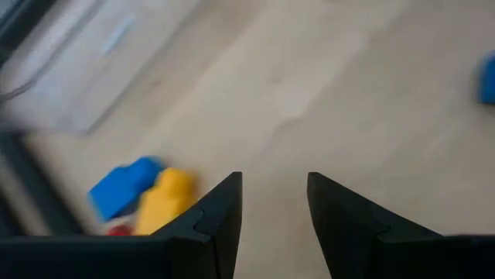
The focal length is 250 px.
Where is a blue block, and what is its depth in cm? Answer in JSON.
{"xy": [116, 193], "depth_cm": 21.0}
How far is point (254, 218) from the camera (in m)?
0.209
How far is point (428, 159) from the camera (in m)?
0.184
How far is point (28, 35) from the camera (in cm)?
29.2
